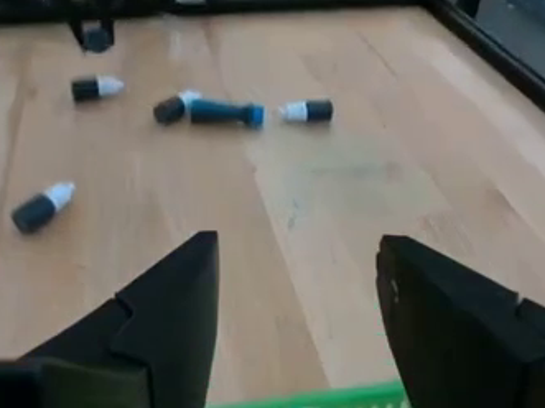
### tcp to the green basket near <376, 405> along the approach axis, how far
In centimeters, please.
7.9 cm or so.

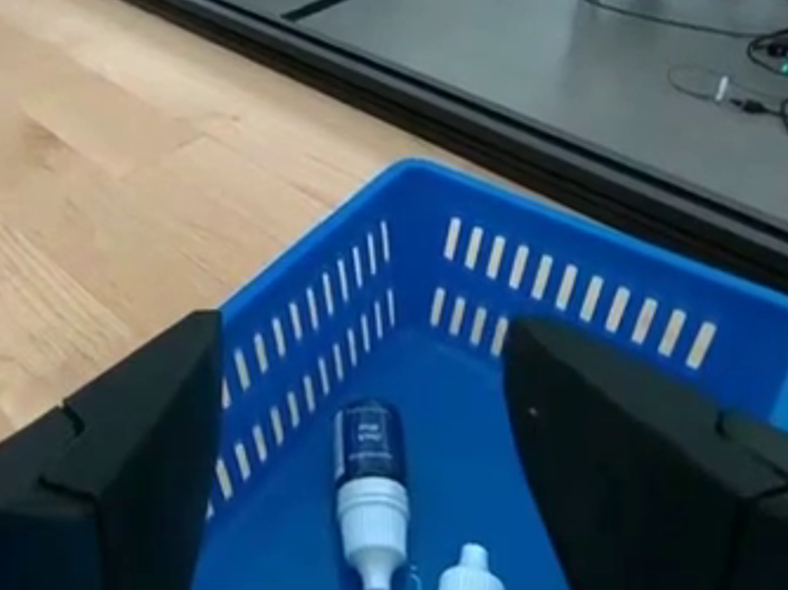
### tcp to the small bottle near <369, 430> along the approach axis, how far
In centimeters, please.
6.8 cm or so.

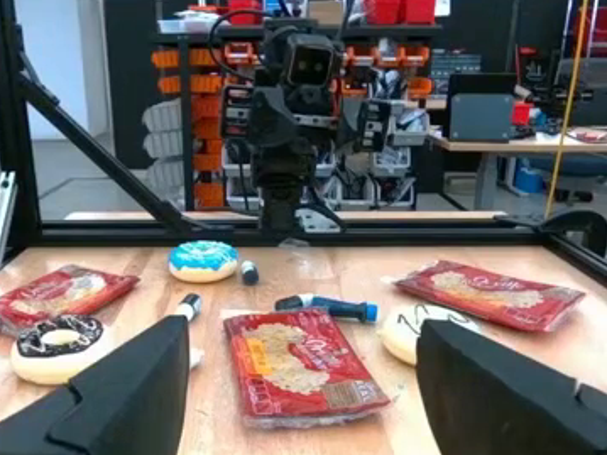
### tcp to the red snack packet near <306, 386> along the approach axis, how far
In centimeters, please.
24.8 cm or so.

